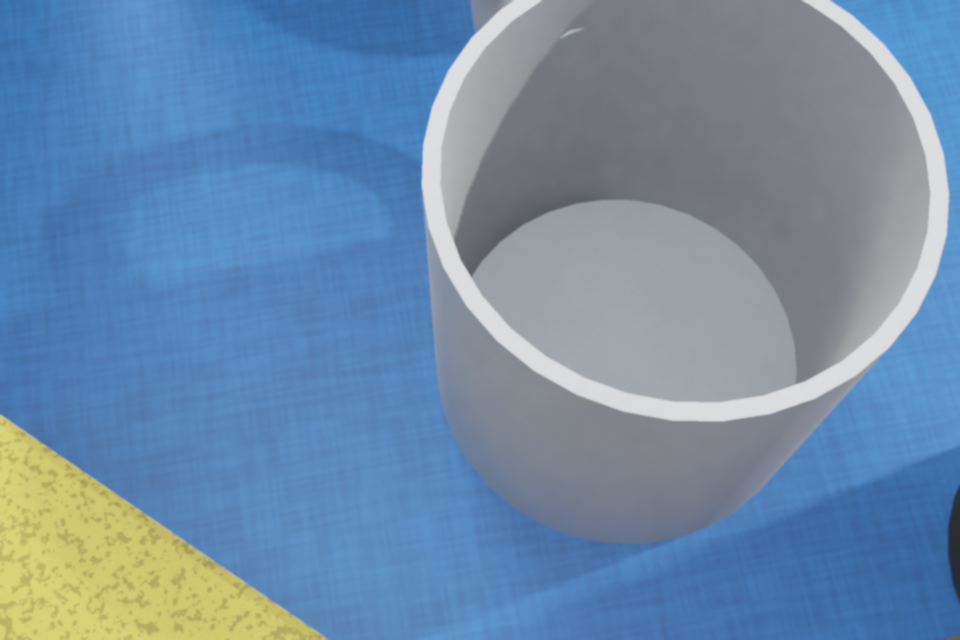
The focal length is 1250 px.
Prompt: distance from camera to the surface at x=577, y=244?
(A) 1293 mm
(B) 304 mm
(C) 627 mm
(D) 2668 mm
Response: B

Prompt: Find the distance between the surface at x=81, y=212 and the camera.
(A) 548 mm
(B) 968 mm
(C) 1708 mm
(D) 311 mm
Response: D

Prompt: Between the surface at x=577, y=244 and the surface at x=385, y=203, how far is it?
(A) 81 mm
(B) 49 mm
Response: B

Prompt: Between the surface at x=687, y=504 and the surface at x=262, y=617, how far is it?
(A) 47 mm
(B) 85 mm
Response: B

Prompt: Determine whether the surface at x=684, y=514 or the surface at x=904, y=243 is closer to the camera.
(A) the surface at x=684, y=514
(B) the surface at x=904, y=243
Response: B

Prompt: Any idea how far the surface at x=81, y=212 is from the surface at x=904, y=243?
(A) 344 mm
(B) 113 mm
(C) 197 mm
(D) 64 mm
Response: C

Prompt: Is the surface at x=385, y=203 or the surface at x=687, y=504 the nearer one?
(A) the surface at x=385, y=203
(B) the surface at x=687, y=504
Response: B

